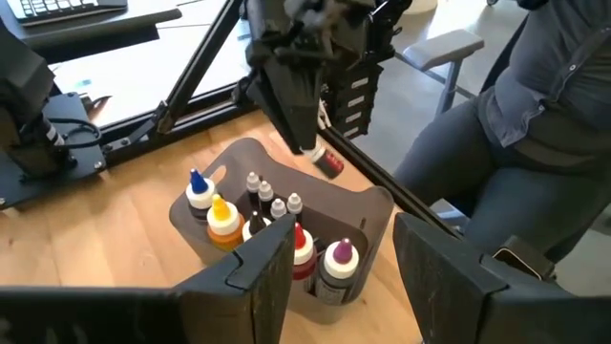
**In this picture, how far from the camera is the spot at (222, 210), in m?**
0.271 m

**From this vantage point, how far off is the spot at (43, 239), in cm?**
36.3 cm

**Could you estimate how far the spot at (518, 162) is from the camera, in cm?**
69.6 cm

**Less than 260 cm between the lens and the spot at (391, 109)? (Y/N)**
Y

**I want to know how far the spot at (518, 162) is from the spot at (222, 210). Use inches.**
27.6 in

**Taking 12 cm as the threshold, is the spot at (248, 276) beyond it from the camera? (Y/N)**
N

